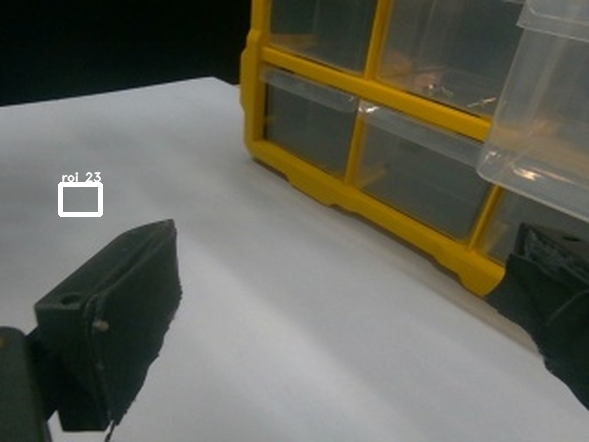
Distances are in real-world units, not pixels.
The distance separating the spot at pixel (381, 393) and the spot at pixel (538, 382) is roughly 10 centimeters.
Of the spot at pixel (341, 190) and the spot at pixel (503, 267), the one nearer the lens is the spot at pixel (503, 267).
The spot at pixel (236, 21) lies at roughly 67 centimeters from the camera.
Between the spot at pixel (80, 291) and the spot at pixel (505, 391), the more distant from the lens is the spot at pixel (505, 391).
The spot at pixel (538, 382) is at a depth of 24 centimeters.
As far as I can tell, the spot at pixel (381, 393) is 22 centimeters from the camera.
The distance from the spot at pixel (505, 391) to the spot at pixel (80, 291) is 25 centimeters.
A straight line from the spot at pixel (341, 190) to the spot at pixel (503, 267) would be 15 centimeters long.
